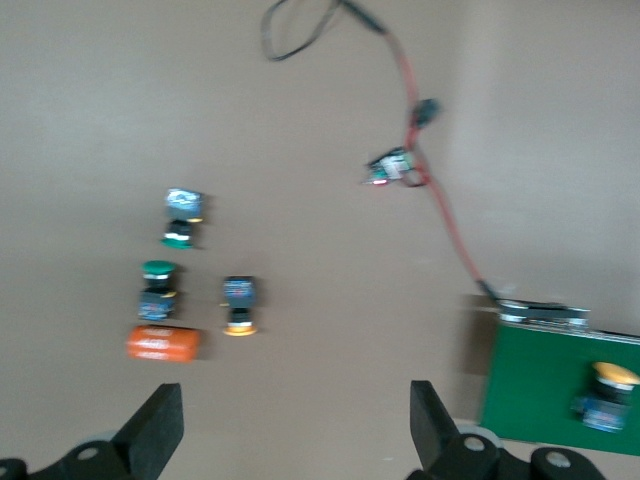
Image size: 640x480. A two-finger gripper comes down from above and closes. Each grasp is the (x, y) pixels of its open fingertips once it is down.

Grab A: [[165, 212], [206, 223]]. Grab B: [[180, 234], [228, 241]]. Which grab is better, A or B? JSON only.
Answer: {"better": "A", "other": "finger_hits_object"}

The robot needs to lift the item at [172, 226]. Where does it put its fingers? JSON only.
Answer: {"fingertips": [[164, 213], [207, 222]]}

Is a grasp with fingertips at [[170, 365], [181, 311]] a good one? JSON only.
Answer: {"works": true}

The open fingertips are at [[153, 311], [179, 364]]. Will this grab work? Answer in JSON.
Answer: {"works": false, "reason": "blocked"}

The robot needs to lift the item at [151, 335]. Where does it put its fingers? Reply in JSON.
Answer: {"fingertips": [[163, 361], [170, 315]]}

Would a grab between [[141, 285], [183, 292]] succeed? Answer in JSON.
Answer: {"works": true}

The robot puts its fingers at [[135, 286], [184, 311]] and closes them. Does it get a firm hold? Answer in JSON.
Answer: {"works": true}

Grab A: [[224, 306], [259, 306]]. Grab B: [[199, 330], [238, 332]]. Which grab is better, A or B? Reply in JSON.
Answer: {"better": "A", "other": "finger_hits_object"}

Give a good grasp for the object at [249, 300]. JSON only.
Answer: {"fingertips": [[223, 302], [262, 302]]}

